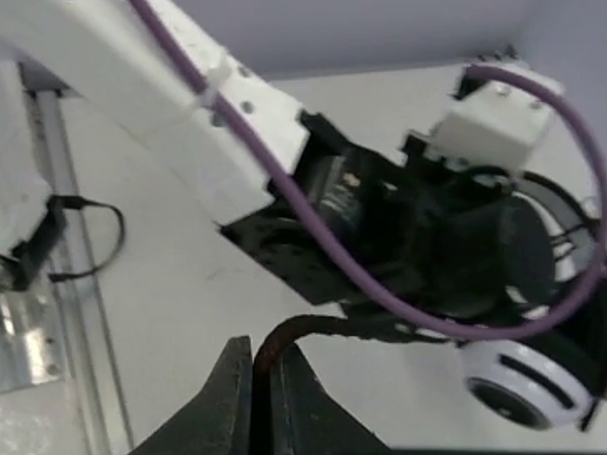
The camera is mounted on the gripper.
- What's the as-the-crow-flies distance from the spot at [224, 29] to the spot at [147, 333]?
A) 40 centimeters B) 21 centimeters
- A)
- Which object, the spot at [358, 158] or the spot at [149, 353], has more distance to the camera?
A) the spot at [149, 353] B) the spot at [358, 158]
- A)
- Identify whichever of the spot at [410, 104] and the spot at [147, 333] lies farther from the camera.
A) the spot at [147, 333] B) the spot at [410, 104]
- B)
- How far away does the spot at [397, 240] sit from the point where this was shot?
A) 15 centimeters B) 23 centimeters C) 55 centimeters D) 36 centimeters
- D)
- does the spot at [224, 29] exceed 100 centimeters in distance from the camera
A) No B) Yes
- A)
